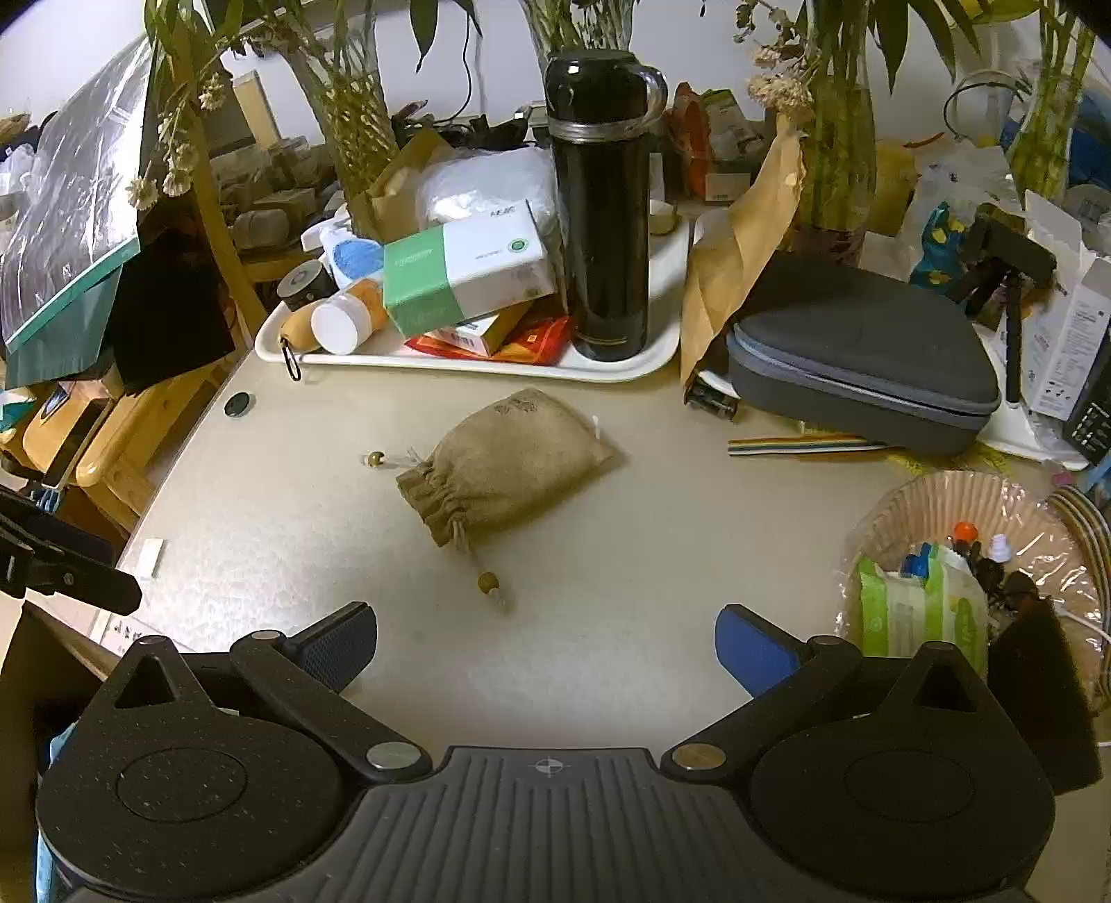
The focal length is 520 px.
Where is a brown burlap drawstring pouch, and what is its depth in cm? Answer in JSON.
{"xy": [514, 456], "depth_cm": 34.6}
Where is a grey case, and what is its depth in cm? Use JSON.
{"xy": [846, 349], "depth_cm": 28.8}
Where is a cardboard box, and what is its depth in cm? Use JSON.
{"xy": [460, 271], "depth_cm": 36.9}
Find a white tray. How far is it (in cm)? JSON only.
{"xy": [383, 349], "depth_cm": 45.2}
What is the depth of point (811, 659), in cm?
8.3
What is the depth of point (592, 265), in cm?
34.6
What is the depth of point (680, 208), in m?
0.636
